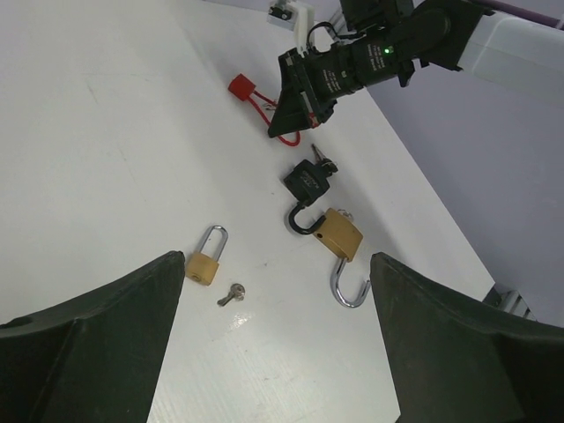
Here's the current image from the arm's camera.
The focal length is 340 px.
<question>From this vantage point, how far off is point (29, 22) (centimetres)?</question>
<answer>Around 38.7 cm.</answer>
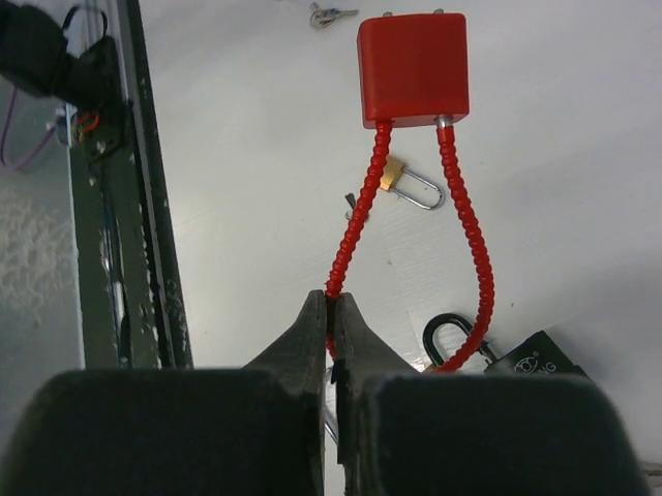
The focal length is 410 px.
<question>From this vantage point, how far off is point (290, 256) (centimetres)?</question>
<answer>Around 40.7 cm.</answer>
